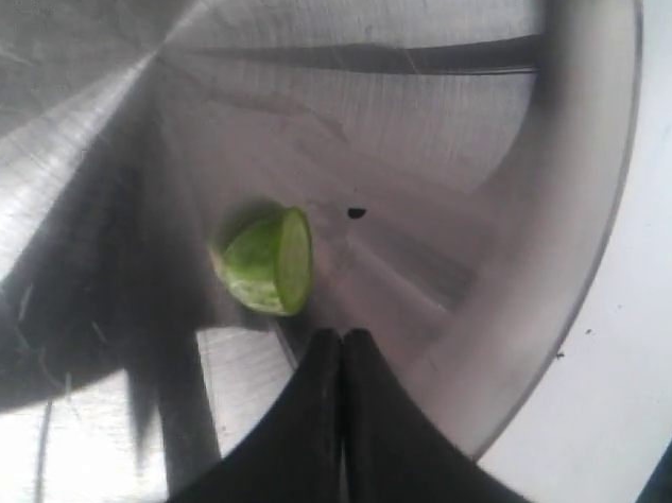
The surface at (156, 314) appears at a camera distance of 4.8 in.
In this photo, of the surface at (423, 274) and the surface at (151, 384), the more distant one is the surface at (423, 274).
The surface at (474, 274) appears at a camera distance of 6.2 in.
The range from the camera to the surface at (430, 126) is 5.7 in.
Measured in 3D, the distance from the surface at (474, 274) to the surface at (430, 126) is 1.8 in.
